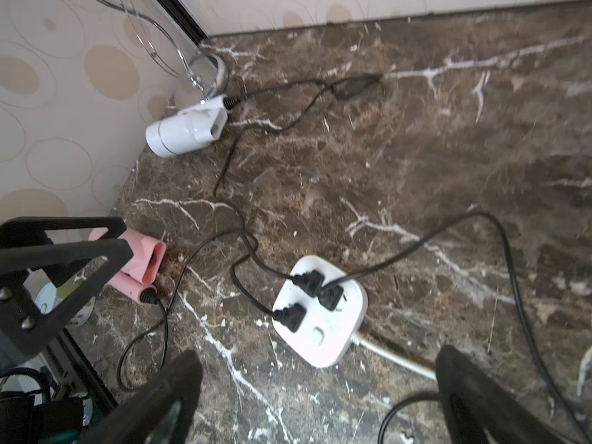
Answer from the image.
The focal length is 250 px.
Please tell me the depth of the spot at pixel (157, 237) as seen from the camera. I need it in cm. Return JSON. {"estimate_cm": 51.1}
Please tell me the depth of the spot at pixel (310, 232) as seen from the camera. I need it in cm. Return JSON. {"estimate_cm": 35.2}
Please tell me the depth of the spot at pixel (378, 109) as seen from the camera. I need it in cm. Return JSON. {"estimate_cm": 35.7}
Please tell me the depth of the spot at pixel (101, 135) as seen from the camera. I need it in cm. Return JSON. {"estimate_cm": 62.6}
